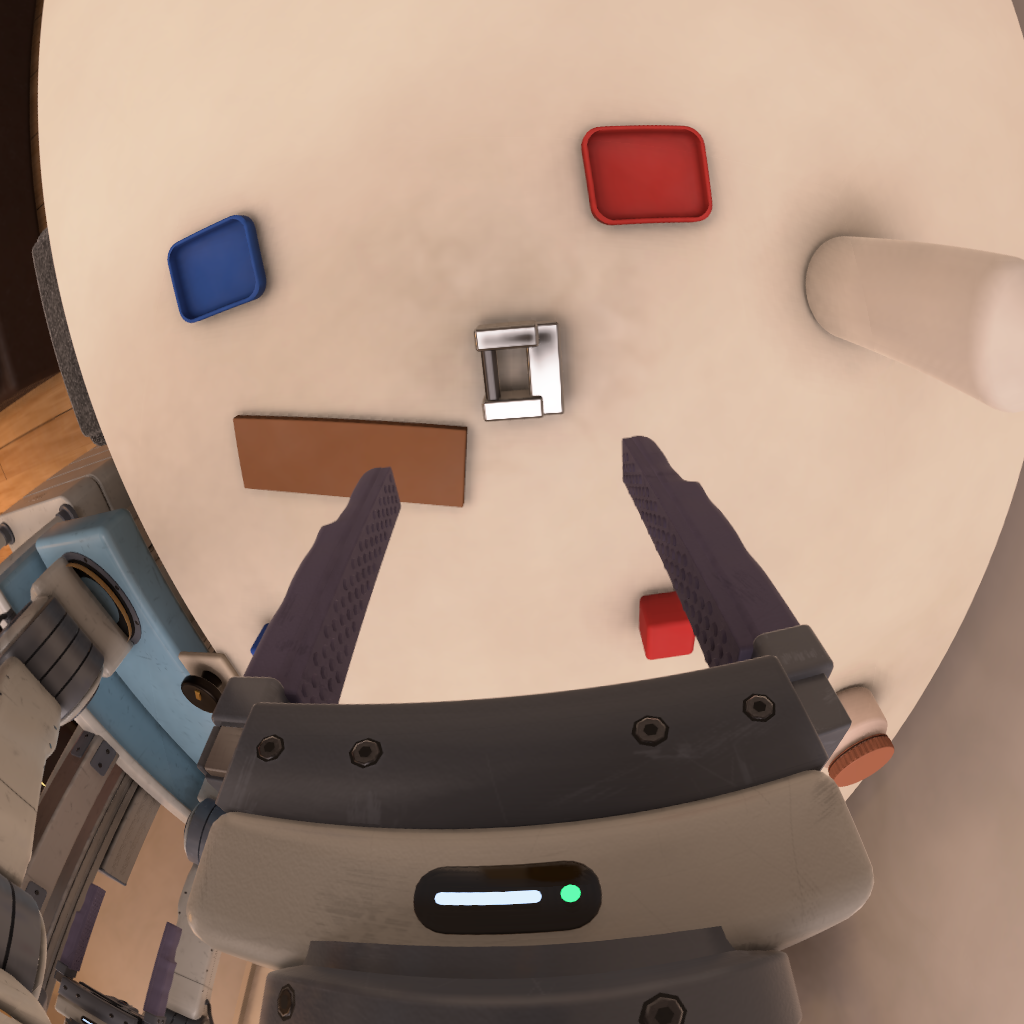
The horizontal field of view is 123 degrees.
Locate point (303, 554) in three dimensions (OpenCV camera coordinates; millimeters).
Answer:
(-149, 30, 318)

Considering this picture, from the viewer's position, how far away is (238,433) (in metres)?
0.264

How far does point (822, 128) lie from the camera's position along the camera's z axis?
0.164 meters

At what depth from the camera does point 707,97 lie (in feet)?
0.546

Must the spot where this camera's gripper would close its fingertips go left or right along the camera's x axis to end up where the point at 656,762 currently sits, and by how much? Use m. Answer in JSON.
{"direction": "right", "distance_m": 0.019}

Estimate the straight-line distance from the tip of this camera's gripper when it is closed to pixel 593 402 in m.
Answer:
0.112

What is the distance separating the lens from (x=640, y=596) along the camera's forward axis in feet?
1.070

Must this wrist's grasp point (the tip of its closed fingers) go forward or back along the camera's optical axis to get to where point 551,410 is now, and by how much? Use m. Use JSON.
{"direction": "forward", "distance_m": 0.079}

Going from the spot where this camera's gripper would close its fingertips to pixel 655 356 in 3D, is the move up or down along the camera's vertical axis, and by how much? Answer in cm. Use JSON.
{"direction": "up", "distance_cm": 7.1}

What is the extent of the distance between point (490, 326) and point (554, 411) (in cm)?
5.6

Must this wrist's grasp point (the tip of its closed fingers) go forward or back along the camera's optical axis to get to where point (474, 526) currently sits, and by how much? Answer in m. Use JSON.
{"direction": "forward", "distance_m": 0.133}

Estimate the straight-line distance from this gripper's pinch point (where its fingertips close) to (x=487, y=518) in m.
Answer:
0.132

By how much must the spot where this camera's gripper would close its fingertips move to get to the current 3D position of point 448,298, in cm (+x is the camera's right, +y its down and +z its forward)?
(-3.2, -9.8, 6.4)

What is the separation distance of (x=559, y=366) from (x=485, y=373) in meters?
0.038

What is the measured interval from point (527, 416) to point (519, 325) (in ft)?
0.157

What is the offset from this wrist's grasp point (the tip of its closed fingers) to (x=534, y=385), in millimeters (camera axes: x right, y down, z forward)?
(13, -51, 73)

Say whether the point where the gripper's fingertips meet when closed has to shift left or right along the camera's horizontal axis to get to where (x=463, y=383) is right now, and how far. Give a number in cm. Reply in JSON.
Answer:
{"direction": "left", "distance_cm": 2.5}

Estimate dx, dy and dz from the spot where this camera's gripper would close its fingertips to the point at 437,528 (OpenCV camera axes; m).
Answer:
(-0.046, 0.024, 0.135)

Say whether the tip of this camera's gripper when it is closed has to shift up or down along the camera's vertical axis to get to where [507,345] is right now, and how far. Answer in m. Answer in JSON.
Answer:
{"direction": "up", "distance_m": 0.068}

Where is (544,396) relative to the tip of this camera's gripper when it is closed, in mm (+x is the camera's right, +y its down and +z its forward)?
(18, -46, 75)
